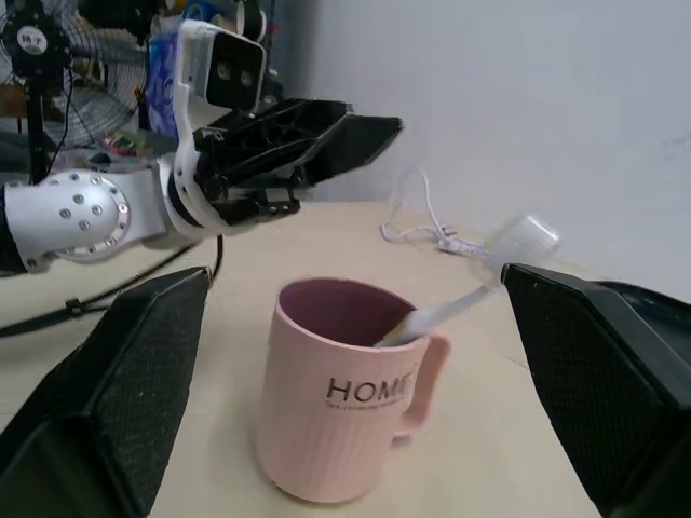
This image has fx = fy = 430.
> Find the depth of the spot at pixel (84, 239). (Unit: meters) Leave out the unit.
0.249
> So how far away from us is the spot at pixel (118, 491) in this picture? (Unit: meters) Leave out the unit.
0.061
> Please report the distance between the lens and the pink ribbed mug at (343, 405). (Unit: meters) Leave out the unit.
0.189
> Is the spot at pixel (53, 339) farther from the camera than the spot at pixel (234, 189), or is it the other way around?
spot at pixel (53, 339)
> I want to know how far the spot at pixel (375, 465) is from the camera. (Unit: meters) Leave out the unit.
0.217
